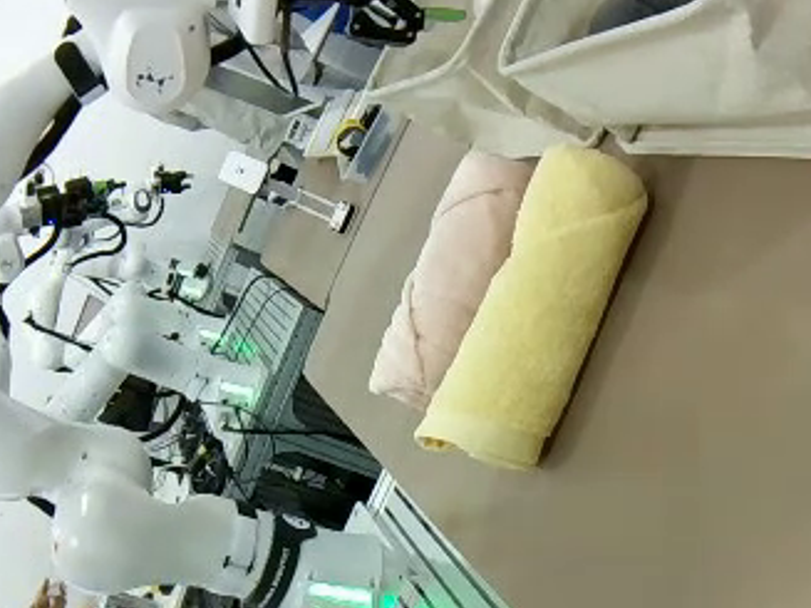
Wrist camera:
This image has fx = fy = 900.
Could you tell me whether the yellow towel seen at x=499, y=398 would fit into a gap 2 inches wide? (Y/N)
N

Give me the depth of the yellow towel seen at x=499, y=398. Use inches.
22.0 inches

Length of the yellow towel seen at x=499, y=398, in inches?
8.2 inches

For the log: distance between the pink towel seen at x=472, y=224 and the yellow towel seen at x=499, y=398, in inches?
7.8 inches

